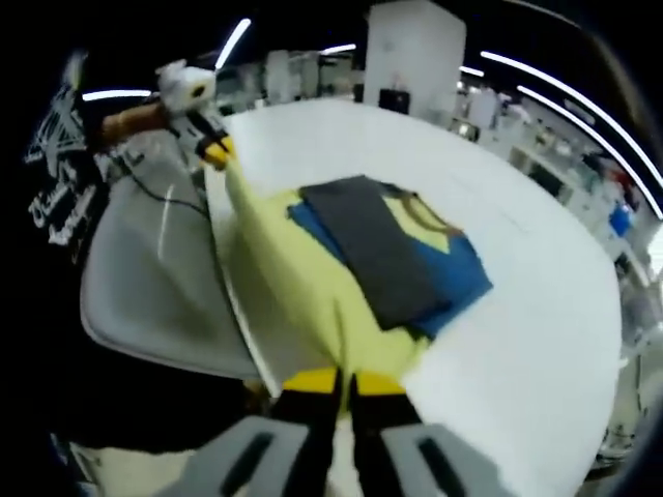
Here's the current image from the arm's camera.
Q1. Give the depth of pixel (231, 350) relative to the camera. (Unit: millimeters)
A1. 190 mm.

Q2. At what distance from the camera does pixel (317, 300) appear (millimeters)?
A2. 131 mm.

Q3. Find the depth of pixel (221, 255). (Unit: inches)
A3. 11.3 in.

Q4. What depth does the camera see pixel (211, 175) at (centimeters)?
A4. 46.7 cm.

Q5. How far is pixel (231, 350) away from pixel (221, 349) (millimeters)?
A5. 15 mm.

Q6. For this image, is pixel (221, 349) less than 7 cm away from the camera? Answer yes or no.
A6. No.

